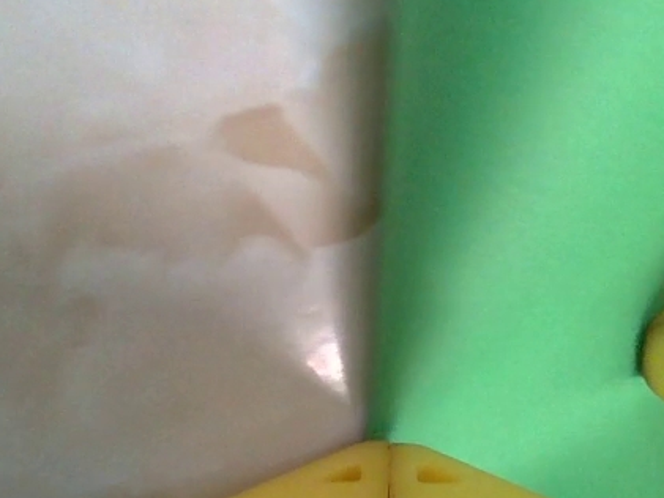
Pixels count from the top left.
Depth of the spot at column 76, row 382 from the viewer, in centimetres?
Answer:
about 6.9 cm
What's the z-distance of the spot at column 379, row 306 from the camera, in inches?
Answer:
about 3.6 in
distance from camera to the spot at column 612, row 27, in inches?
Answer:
about 3.8 in
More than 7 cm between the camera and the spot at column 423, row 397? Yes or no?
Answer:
yes
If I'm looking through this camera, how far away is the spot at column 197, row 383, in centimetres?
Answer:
about 7.7 cm
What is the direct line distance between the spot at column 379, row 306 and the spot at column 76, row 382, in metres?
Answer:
about 0.041 m
